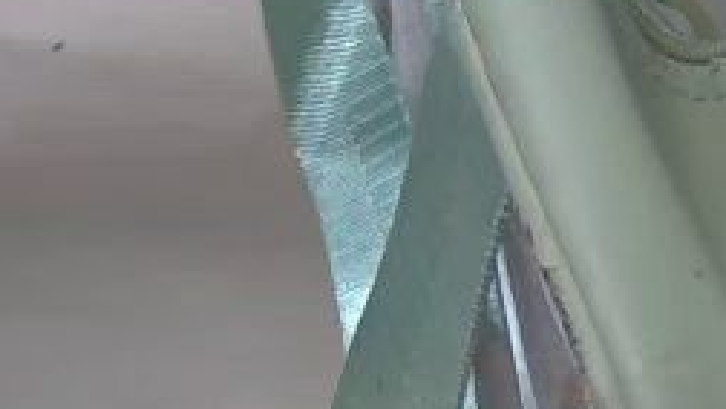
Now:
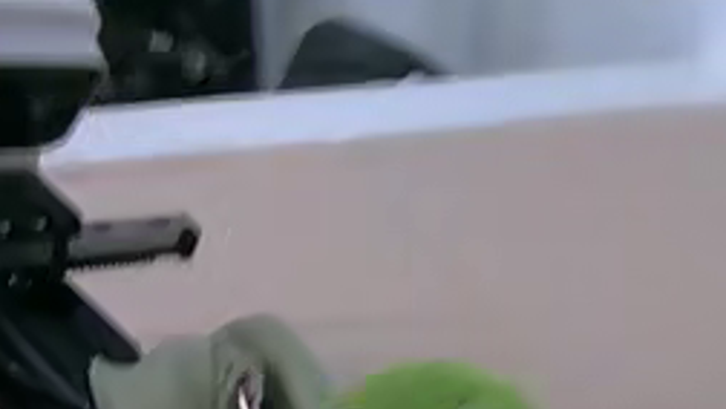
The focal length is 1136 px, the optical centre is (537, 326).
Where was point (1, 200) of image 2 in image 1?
out of view
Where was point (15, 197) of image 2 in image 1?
out of view
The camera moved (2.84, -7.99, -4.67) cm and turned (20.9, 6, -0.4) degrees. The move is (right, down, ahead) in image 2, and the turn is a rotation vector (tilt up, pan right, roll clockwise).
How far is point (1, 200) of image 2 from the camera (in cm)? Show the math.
Match in image 1: out of view, so can't triangulate
Depth by eye ≈ 30.4 cm
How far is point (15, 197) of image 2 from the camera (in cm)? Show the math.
Match in image 1: out of view, so can't triangulate
Depth by eye ≈ 30.7 cm
